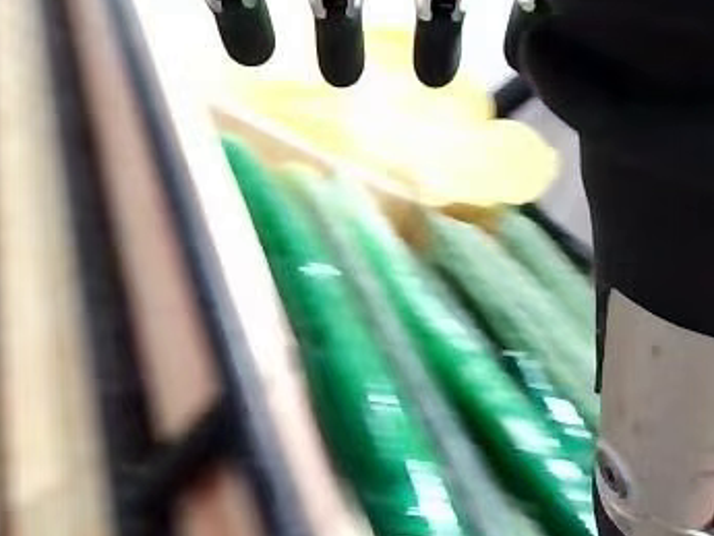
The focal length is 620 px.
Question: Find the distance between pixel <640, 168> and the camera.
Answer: 60 millimeters.

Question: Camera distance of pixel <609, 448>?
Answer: 90 millimeters.

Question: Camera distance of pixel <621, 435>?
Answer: 86 millimeters.

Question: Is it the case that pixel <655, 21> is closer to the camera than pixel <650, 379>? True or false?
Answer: True.

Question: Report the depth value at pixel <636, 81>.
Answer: 56 millimeters.

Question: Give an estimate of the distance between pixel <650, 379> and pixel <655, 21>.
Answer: 44 millimeters.

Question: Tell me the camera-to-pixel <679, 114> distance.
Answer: 53 millimeters.

